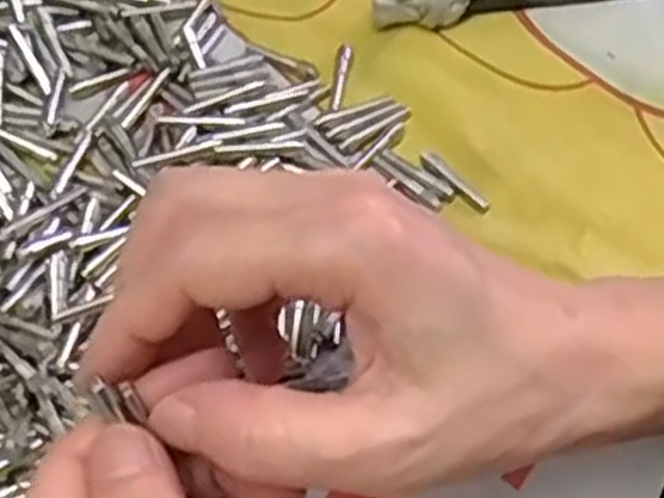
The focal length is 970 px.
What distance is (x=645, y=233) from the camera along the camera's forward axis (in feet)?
1.009

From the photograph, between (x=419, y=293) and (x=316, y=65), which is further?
(x=316, y=65)

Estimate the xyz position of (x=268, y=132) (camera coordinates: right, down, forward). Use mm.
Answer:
(-21, -39, 327)

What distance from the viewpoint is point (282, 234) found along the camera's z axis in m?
0.201

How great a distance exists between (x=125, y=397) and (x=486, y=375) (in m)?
0.077

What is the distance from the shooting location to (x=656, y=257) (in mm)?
305

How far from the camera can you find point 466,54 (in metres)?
0.348

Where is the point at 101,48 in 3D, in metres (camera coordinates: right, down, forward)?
(-0.080, -0.071, 0.353)

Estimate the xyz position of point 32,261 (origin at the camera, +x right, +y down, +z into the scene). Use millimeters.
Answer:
(-88, 4, 301)

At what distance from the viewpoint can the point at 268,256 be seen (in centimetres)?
20.1

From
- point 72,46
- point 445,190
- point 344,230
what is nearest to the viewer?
point 344,230

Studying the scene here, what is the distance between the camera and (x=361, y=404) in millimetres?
203

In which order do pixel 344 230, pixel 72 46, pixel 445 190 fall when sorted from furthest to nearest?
pixel 72 46 > pixel 445 190 > pixel 344 230

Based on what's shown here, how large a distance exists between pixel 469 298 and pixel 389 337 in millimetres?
19

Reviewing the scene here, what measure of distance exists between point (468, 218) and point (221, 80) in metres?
0.098

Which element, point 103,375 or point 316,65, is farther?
point 316,65

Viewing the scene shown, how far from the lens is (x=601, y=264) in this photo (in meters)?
0.301

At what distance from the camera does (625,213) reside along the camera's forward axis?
1.018 ft

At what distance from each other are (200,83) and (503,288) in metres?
0.165

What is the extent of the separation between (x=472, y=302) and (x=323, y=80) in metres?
0.160

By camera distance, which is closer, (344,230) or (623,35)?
(344,230)

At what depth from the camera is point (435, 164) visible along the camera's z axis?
1.055ft

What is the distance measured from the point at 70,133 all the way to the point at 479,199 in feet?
0.456
